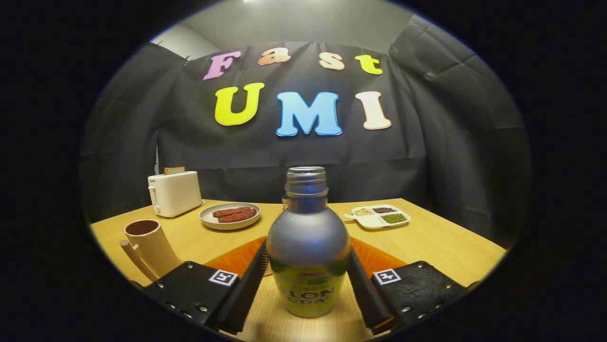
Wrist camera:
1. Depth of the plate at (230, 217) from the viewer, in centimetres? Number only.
39.8
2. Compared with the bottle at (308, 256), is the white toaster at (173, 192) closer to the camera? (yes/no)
No
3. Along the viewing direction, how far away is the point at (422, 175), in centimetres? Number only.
65.9
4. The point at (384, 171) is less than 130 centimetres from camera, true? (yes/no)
Yes
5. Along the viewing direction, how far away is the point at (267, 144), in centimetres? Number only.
72.6
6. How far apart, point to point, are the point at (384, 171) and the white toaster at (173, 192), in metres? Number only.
0.914
